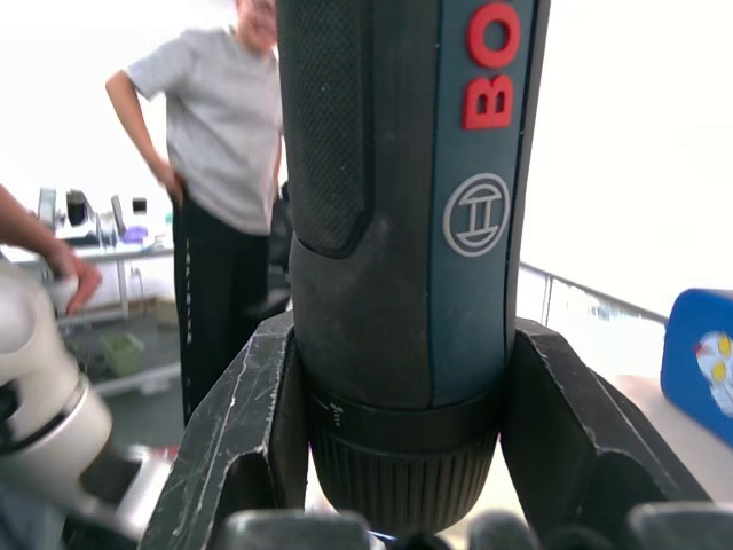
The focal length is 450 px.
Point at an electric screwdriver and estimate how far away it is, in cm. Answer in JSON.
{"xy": [410, 94], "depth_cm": 5.5}
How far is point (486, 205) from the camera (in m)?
0.061
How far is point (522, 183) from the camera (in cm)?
6.3
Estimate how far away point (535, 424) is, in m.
0.070
